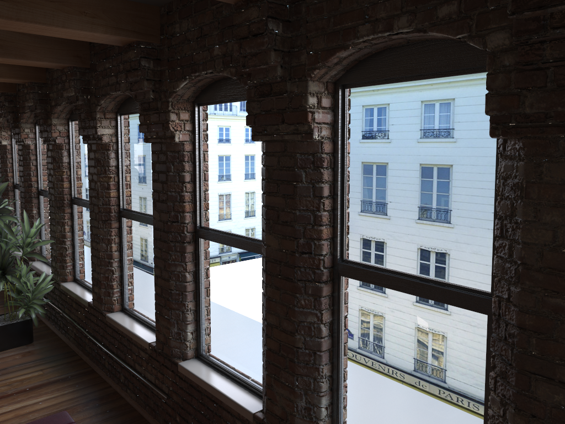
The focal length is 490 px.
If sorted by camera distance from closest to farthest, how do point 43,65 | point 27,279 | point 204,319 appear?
point 204,319 < point 43,65 < point 27,279

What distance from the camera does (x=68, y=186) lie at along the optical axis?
5.98 metres

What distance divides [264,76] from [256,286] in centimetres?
141

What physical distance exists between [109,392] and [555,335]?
424 centimetres

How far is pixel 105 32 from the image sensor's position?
337 centimetres

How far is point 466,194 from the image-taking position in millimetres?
2117

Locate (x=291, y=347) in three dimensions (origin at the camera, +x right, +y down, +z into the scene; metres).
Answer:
(0.05, 0.89, 2.76)

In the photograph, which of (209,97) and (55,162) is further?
(55,162)

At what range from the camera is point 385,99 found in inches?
94.9

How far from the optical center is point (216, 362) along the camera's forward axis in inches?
145

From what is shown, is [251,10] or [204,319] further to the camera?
[204,319]

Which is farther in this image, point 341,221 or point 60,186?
point 60,186

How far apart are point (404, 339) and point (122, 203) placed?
11.1 ft

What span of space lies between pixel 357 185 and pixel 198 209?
5.21 feet

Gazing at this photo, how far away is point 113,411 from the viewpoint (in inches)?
172

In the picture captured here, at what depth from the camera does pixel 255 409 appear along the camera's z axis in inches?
123

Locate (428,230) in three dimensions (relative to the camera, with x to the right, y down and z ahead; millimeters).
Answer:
(677, 191, 2268)

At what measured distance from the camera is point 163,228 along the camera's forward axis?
3.86 meters

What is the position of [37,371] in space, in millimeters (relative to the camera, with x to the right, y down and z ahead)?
(-2576, 1919, 5146)

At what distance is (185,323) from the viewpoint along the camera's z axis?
3.81 meters

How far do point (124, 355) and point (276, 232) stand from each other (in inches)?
104

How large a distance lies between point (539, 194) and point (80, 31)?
2938 mm

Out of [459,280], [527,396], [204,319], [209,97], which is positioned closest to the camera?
[527,396]
